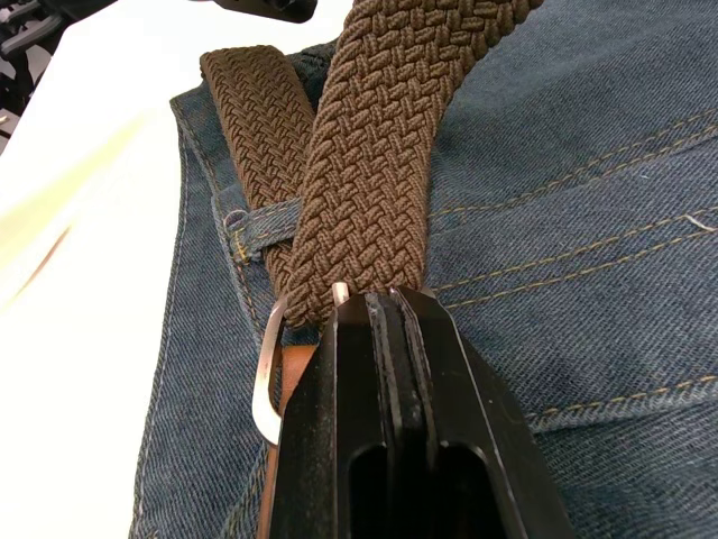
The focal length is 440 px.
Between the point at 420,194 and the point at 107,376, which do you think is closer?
the point at 420,194

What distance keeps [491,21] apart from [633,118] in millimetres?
50

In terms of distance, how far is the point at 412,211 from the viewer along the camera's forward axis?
0.349 feet

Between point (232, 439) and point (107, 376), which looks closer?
point (232, 439)

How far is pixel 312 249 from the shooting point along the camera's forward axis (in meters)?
0.11

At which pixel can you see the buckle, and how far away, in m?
[267, 376], 0.093 m

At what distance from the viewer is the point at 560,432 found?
8.4 centimetres

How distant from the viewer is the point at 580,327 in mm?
93

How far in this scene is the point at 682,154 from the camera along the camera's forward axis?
0.11m

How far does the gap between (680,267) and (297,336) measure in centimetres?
8.5

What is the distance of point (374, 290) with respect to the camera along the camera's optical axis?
10.1cm

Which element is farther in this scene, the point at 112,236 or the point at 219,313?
the point at 112,236

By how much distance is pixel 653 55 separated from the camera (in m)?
0.14

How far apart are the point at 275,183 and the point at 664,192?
104 mm

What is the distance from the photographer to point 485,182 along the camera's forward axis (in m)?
0.13

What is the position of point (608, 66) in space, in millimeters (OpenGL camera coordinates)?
(79, 62, -140)

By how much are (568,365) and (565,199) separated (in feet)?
0.15

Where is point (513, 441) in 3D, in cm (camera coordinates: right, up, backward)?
(2.0, -2.3, -5.8)
